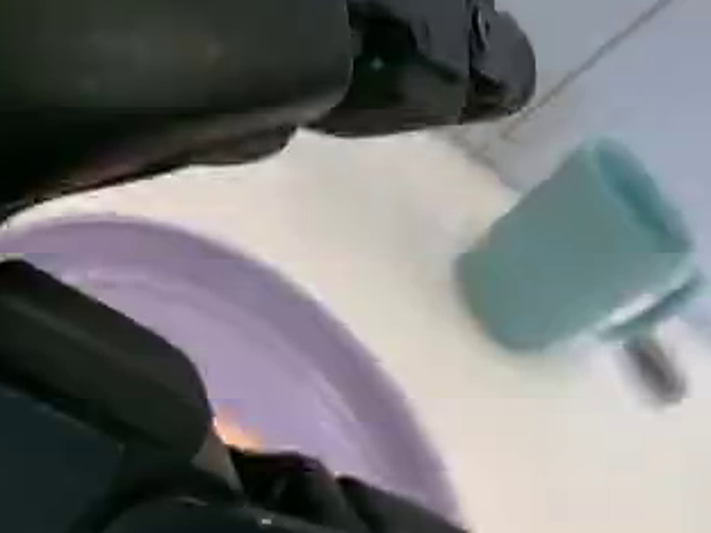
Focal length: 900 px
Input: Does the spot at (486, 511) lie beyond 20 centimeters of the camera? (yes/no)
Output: Yes
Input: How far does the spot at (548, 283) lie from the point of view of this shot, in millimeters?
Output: Approximately 465 millimeters
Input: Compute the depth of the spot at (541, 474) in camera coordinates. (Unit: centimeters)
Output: Approximately 45.8 centimeters
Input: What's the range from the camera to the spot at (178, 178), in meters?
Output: Approximately 0.379 meters
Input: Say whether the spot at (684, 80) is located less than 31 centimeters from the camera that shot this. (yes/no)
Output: No
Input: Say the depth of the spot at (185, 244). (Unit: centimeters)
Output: Approximately 31.6 centimeters
